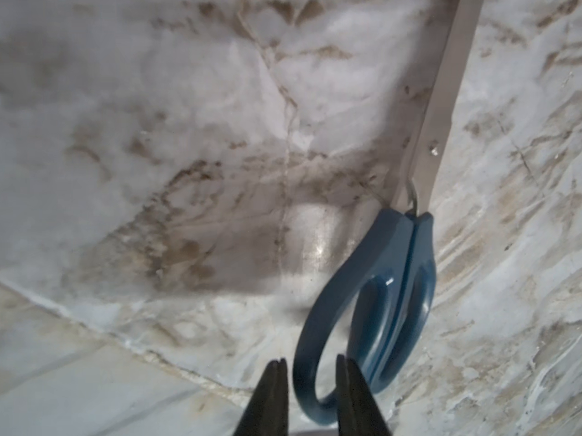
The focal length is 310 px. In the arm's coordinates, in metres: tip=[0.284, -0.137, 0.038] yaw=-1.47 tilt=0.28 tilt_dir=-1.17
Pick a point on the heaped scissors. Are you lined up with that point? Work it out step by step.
Heaped scissors: pixel (387, 273)
Spot straight below the gripper: (315, 374)
Error right in the image ≈ 0.025 m
Error up in the image ≈ 0.027 m
Image right, in the arm's axes = (cos(yaw), sin(yaw)) = (cos(-1.47), sin(-1.47)) = (0.101, -0.995)
Image up, in the arm's axes = (-sin(yaw), cos(yaw)) = (0.995, 0.101)
Move = error right × image right + error up × image up = 0.025 × (0.101, -0.995) + 0.027 × (0.995, 0.101) = (0.029, -0.022) m
New position = tip + move = (0.284, -0.137) + (0.029, -0.022) = (0.313, -0.159) m
Distance to move = √(0.029² + (-0.022)²) = 0.036 m
Lined up (within 0.02 m)? 0.036 ≥ 0.02, so no
